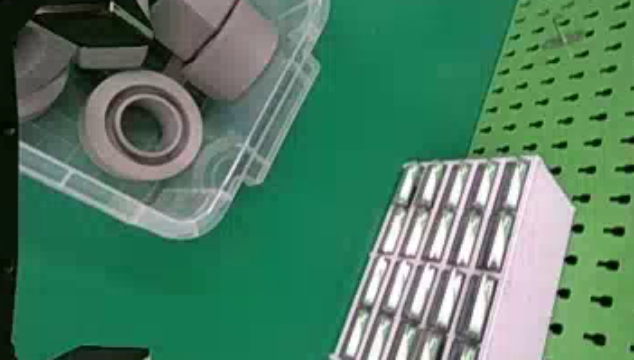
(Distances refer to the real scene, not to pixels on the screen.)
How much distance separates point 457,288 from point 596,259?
0.216 meters

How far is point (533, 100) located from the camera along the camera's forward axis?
2.348ft

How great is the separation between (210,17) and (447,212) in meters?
0.371

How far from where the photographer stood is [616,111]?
58.4cm

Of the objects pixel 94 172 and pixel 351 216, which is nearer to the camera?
pixel 94 172

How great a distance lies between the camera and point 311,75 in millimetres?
374

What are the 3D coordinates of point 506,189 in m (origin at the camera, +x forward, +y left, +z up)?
(0.483, -0.243, -0.011)

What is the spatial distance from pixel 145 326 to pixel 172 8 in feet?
1.021

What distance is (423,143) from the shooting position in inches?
26.93

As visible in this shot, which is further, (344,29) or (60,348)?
(344,29)

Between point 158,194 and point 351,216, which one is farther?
point 351,216

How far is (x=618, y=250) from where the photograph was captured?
19.08 inches

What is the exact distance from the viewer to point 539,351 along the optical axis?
1.564ft

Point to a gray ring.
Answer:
(141, 125)

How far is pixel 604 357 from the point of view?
1.434ft

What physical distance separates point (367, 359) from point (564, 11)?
77.9 cm

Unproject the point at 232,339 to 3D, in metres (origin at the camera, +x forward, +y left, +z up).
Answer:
(0.465, 0.101, -0.190)

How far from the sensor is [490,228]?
1.549ft
